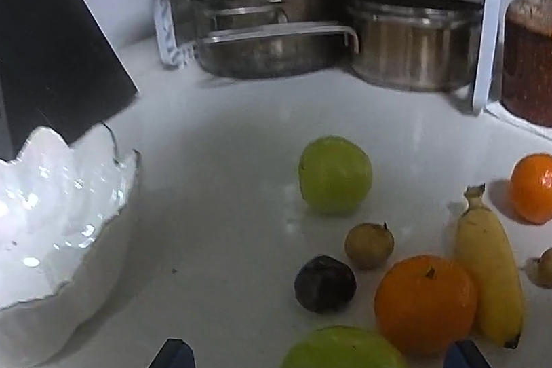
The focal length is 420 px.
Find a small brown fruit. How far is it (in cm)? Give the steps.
Pixel: (369, 244)
Opposite edges: (344, 246), (394, 246)
Apparent size = 394 - 344 = 50 px
Physical size ≈ 2.7 cm
Distance from the camera = focal length × physical size / apparent size = 420 × 2.7 / 50 = 22.7 cm
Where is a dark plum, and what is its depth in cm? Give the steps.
Pixel: (325, 284)
Opposite edges: (297, 272), (352, 299)
Apparent size = √((352 - 297)² + (299 - 272)²) = 61 px
Physical size ≈ 3.0 cm
Distance from the camera = focal length × physical size / apparent size = 420 × 3.0 / 61 = 20.7 cm
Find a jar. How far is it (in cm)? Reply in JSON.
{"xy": [551, 54], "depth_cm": 31.2}
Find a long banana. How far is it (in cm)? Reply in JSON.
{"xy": [490, 275], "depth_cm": 19.6}
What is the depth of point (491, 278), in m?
0.19
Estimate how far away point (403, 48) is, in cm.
38.9
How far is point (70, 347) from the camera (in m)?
0.19
